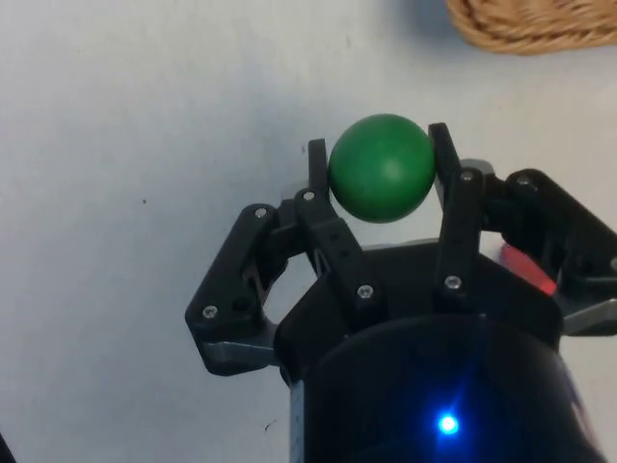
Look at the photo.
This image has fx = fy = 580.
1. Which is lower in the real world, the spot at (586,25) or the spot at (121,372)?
the spot at (121,372)
